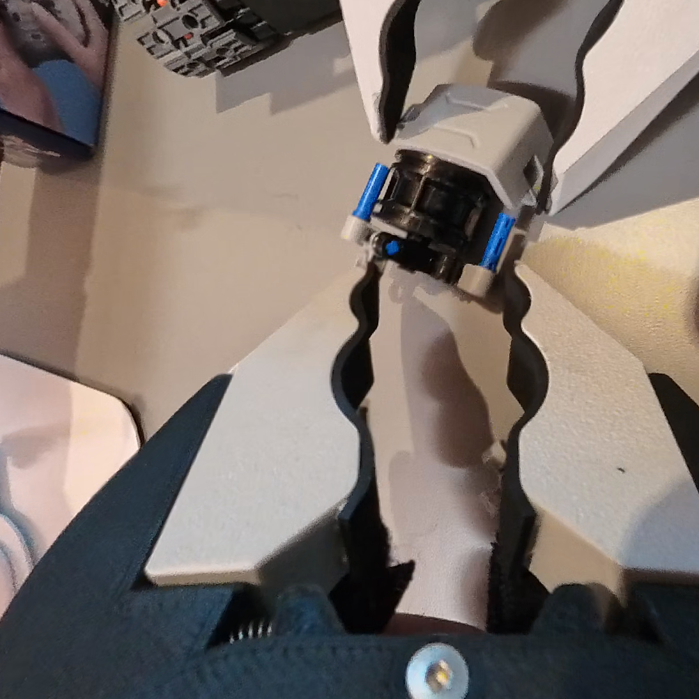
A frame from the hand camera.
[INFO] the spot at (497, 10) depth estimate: 15 centimetres
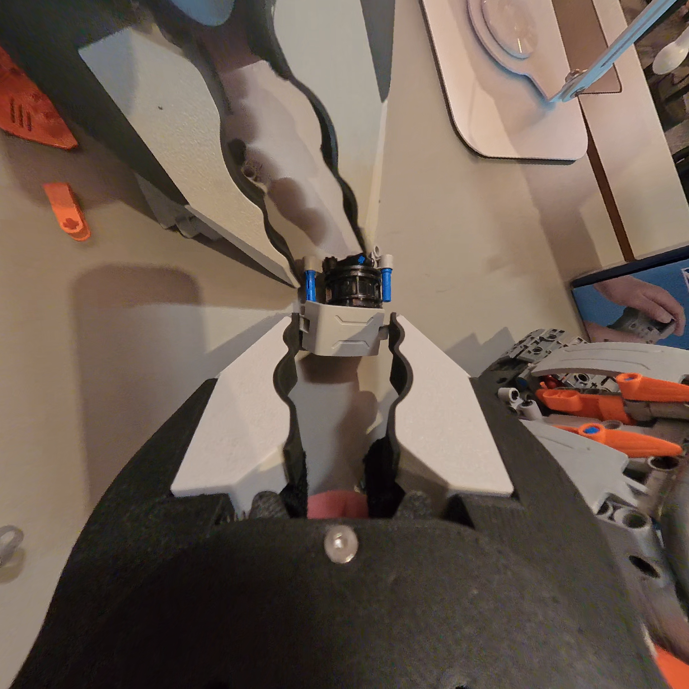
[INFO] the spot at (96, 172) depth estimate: 13 centimetres
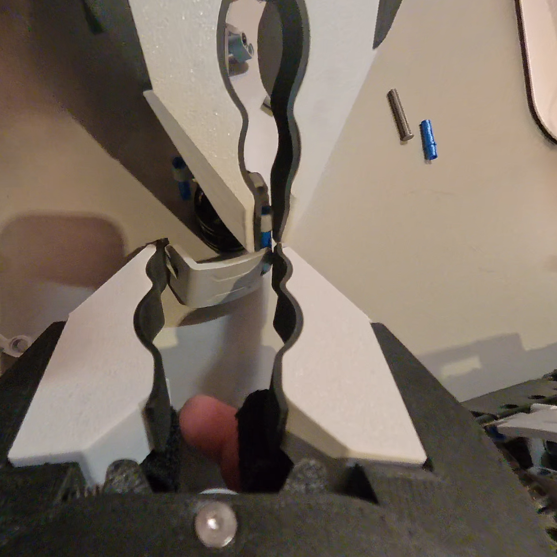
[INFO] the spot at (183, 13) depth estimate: 8 centimetres
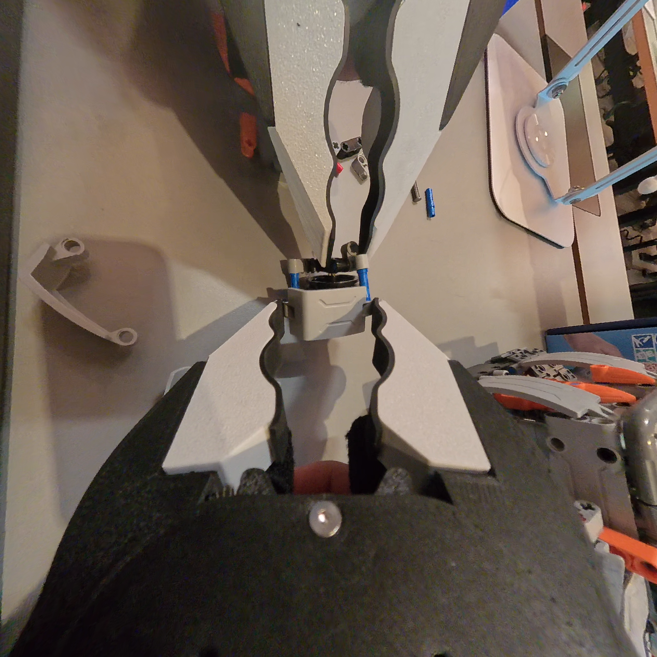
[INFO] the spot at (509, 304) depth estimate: 27 centimetres
